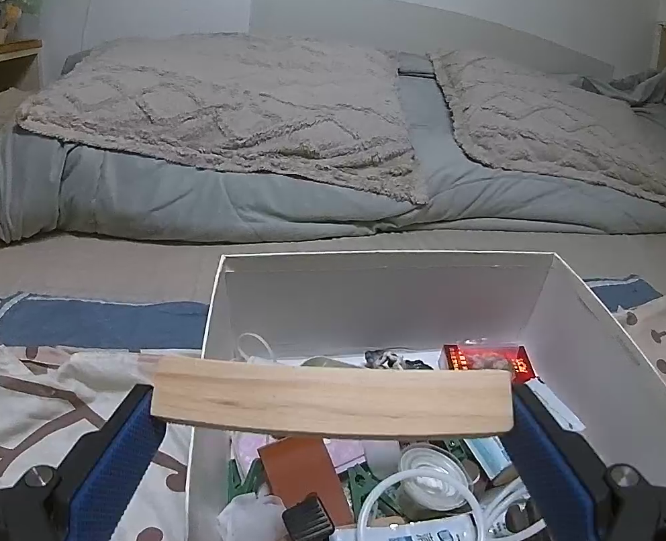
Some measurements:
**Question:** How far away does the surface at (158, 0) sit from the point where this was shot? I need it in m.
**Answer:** Roughly 0.775m.

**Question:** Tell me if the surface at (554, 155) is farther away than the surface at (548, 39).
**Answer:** No.

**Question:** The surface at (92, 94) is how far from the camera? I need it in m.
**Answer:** Roughly 0.537m.

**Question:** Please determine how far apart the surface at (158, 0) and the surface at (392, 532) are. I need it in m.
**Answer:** Roughly 1.087m.

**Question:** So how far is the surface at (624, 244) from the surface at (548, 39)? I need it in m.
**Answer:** Roughly 0.692m.

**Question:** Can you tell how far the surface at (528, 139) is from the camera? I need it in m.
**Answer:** Roughly 0.729m.

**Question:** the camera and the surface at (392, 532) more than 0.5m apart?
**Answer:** No.

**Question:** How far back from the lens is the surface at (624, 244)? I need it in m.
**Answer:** Roughly 0.713m.

